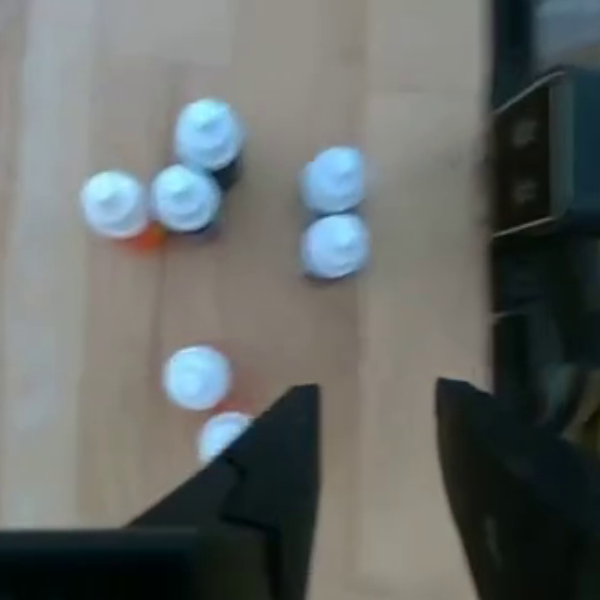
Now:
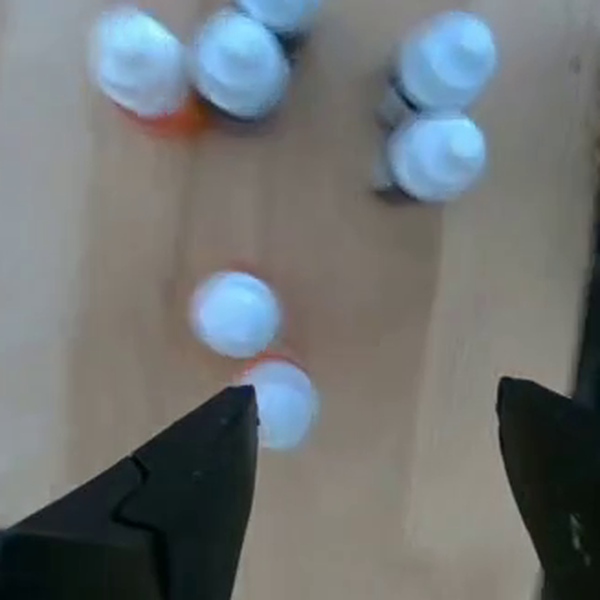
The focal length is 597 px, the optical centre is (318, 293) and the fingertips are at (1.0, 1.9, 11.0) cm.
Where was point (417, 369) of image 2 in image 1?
[353, 412]
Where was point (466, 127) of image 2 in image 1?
[345, 225]
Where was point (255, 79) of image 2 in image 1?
[198, 207]
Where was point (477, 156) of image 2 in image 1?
[354, 245]
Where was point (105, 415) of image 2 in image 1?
[101, 472]
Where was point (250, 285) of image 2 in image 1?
[207, 354]
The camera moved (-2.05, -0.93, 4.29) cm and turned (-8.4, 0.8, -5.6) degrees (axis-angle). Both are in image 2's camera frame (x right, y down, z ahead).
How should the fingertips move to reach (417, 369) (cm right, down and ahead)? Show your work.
Match in image 1: (353, 412)
Lens distortion: small
Corrected for the turn = (353, 412) rotated by (8.4, -0.8, 5.6) degrees = (337, 325)
Parallax in x = 337 - 417 = -80 px
Pixels from centre = 337 - 318 = 19 px
Depth = (focal length * move right - pixels from centre * move ahead) / parallax = (597 * (-2.05) - 19 * 4.29) / (-80) = (-1223.85 - 81.51) / (-80) = -1305.36 / (-80) = 16.3 cm
Right of the camera = (x - centre x) * depth / focal length = (417 - 318) * 16.3 / 597 = 2.7 cm
Down from the camera = (y - centre y) * depth / focal length = (369 - 293) * 16.3 / 597 = 2.1 cm
From the fingertips = (right, down, depth) - fingertips = (2.7, 2.1, 16.3) - (1.0, 1.9, 11.0) = (1.7, 0.2, 5.3) cm
Between the fingers? no
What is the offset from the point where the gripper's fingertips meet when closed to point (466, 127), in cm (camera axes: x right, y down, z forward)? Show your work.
Match in image 1: (345, 225)
Lens distortion: small
Corrected for the turn = (345, 225) rotated by (8.4, -0.8, 5.6) degrees = (348, 137)
Parallax in x = 348 - 466 = -118 px
Pixels from centre = 348 - 318 = 30 px
Depth = (focal length * move right - pixels from centre * move ahead) / parallax = (597 * (-2.05) - 30 * 4.29) / (-118) = (-1223.85 - 128.7) / (-118) = -1352.55 / (-118) = 11.5 cm
Right of the camera = (x - centre x) * depth / focal length = (466 - 318) * 11.5 / 597 = 2.9 cm
Down from the camera = (y - centre y) * depth / focal length = (127 - 293) * 11.5 / 597 = -3.2 cm
From the fingertips = (right, down, depth) - fingertips = (2.9, -3.2, 11.5) - (1.0, 1.9, 11.0) = (1.9, -5.1, 0.5) cm
Between the fingers? no
